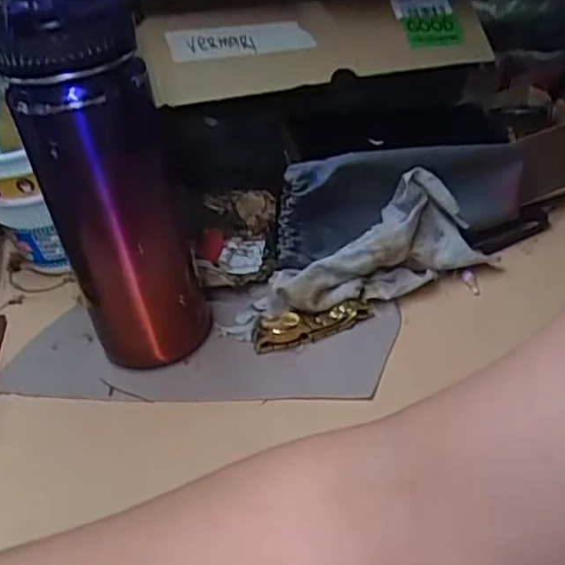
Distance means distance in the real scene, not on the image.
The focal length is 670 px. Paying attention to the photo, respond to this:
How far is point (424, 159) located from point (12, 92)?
0.25 m

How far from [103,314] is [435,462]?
0.854ft

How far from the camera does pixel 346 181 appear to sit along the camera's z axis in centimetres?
43.0

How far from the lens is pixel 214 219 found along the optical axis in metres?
0.51

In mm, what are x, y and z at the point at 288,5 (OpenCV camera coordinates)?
(5, -203, 499)

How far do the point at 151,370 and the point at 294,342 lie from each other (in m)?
0.09

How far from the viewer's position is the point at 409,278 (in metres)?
0.45

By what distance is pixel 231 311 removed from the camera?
0.47m

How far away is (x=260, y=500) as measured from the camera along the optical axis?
238 mm

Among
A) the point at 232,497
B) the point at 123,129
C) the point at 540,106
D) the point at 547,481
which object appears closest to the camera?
the point at 547,481

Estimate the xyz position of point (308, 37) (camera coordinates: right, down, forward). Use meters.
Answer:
(0.020, -0.184, 0.509)

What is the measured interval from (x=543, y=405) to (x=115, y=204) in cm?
25.4

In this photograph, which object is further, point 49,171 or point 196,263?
point 196,263

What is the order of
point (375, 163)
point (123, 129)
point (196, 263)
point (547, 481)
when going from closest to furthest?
1. point (547, 481)
2. point (123, 129)
3. point (375, 163)
4. point (196, 263)

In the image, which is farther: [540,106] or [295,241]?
[540,106]

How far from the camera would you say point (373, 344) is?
43.0cm

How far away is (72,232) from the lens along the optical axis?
386 mm

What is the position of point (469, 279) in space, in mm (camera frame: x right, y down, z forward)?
(129, -2, 453)

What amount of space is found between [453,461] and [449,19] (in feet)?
1.36

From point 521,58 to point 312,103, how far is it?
203.6cm

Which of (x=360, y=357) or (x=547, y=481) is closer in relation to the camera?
(x=547, y=481)

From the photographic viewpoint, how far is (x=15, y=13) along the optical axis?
1.004ft

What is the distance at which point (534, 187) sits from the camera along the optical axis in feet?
1.59
